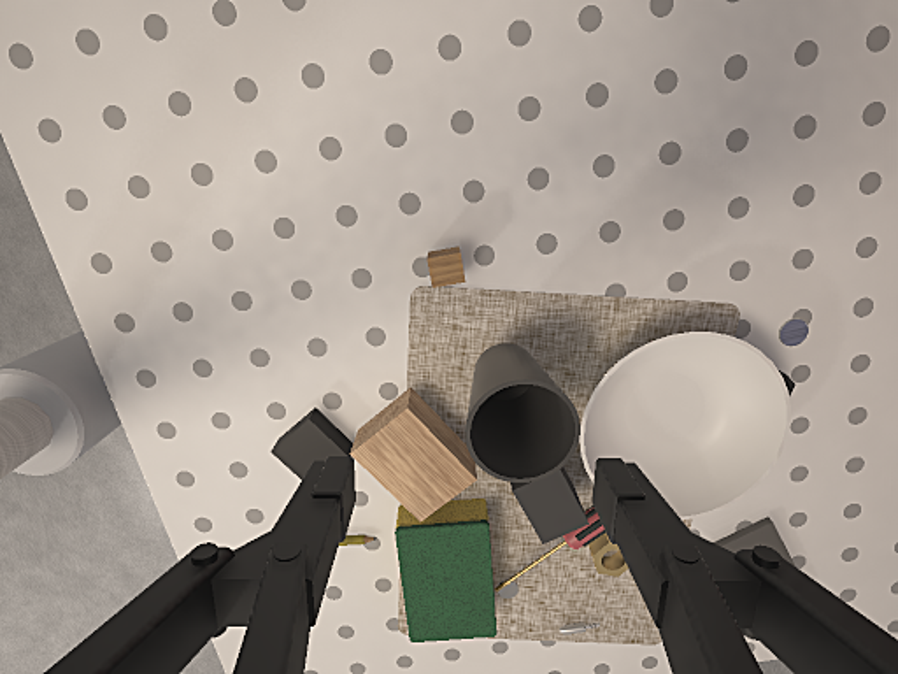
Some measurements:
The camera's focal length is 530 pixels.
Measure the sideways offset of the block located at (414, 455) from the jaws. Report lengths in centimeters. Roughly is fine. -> Left 3 centimeters
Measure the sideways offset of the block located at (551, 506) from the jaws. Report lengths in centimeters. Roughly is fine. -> Right 7 centimeters
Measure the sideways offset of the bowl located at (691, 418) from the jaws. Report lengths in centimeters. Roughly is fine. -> Right 19 centimeters
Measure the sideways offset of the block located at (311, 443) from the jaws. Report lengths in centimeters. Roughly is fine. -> Left 11 centimeters
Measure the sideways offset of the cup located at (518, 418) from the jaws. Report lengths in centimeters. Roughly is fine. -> Right 5 centimeters
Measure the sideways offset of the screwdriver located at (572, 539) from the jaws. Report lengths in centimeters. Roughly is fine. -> Right 10 centimeters
